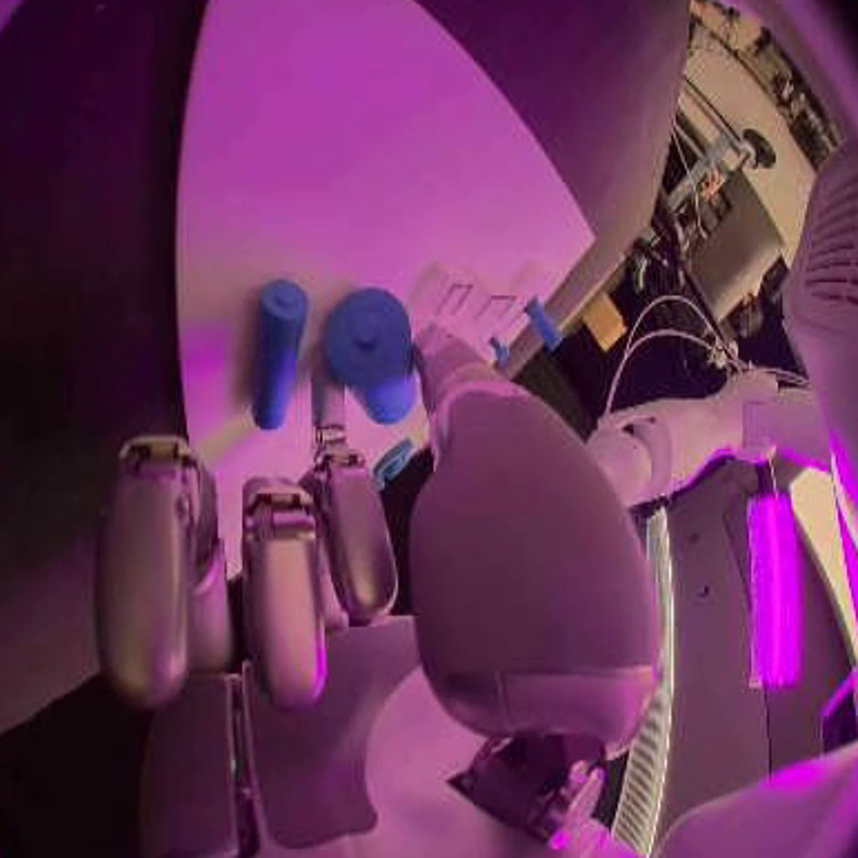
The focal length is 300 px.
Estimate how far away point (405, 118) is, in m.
0.06
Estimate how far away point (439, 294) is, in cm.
13.3
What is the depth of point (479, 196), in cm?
10.8
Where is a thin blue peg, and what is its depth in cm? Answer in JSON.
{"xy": [281, 350], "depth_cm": 8.2}
